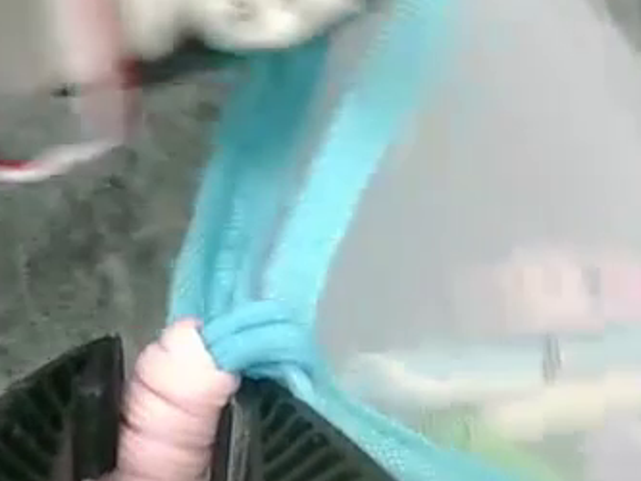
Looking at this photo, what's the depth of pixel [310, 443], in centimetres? 11.2
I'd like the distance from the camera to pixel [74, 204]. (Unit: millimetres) 244
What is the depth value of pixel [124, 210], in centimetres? 24.7
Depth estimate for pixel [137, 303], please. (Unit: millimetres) 246
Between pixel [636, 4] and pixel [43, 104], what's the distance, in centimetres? 19.4
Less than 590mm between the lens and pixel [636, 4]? Yep.
